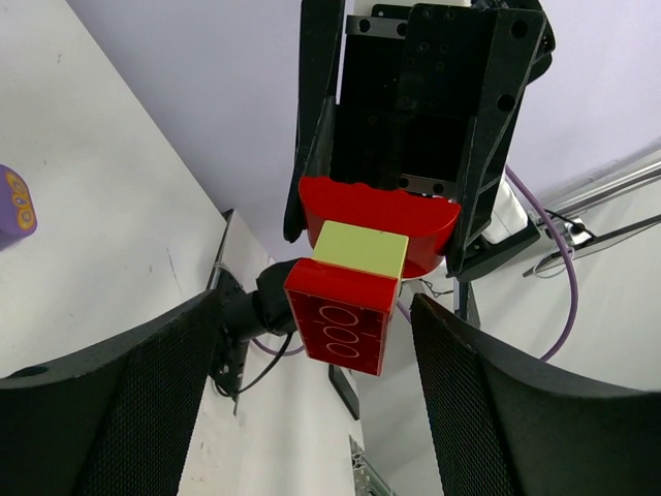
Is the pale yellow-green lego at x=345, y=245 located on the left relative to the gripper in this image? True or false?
False

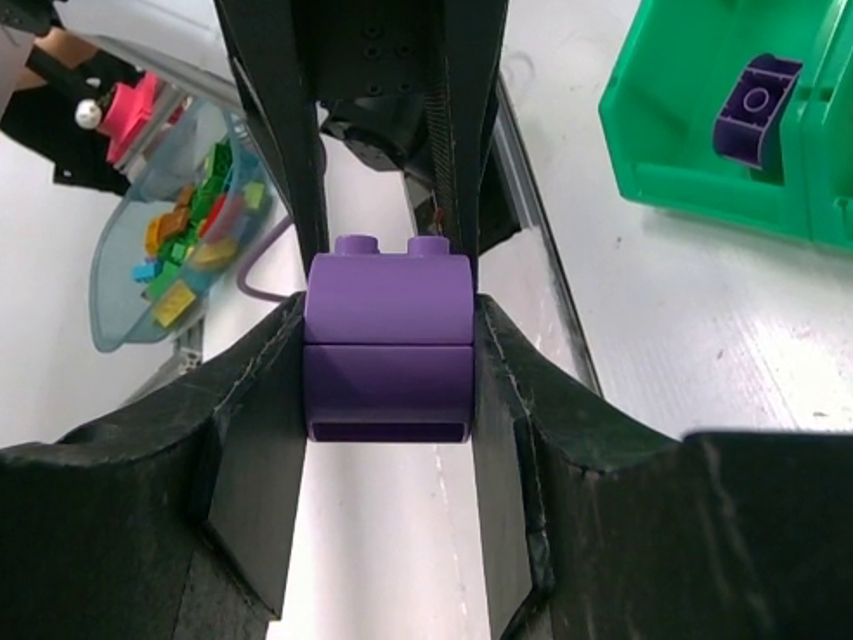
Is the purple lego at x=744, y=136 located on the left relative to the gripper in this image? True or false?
False

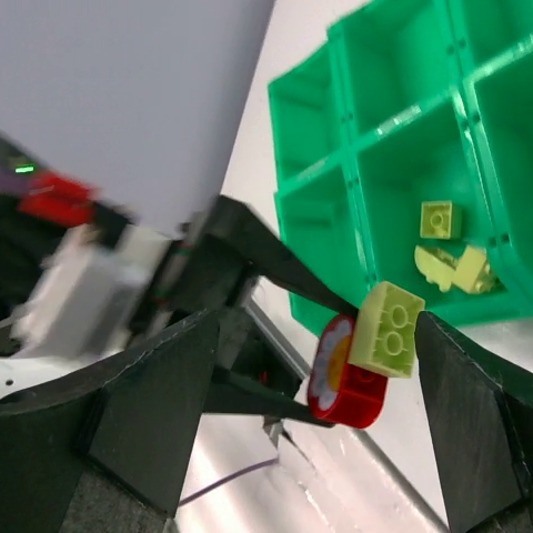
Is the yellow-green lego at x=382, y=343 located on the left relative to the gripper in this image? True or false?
False

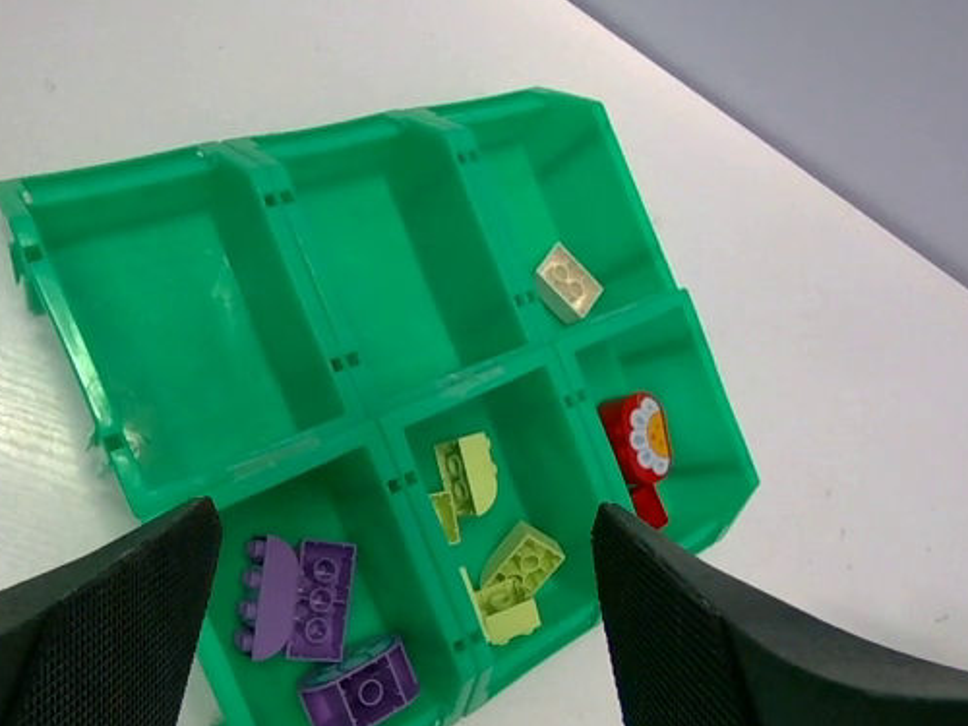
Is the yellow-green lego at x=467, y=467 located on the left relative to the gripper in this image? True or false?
False

